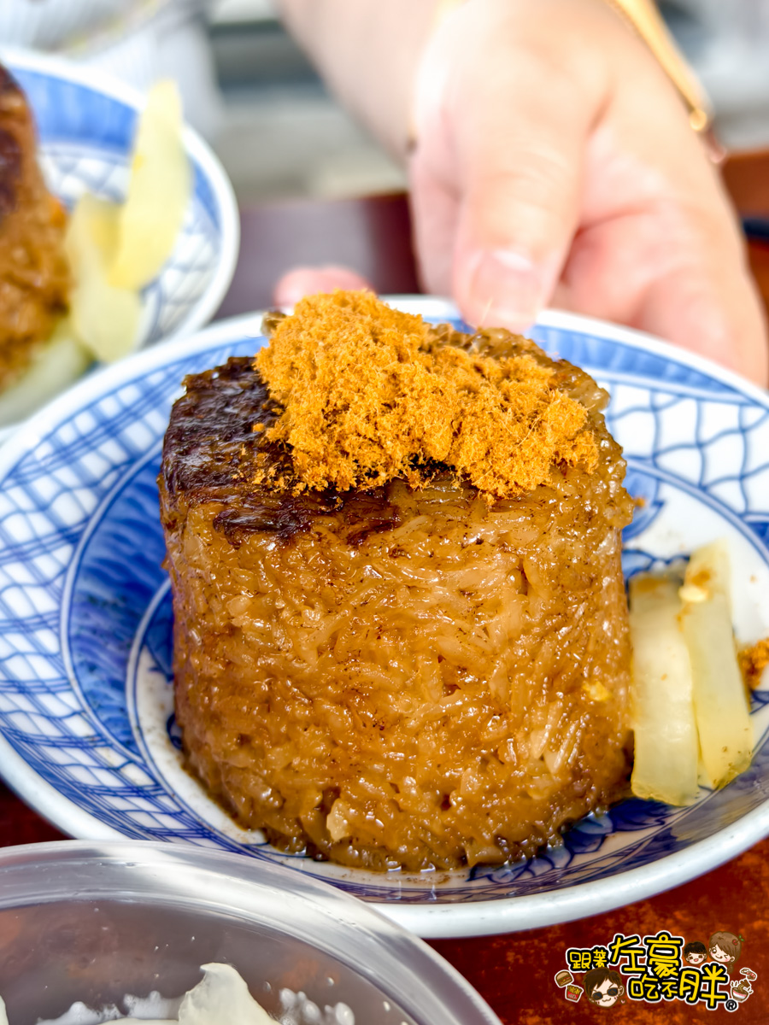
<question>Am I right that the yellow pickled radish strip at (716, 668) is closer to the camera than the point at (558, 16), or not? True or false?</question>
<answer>True.</answer>
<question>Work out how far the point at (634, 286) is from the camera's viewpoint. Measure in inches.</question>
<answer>12.3 inches.</answer>
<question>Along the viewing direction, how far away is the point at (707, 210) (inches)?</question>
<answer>12.1 inches.</answer>
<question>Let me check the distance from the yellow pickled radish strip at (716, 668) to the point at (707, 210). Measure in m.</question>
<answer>0.133 meters.</answer>
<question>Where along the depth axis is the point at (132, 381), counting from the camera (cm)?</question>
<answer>24.2 centimeters.</answer>
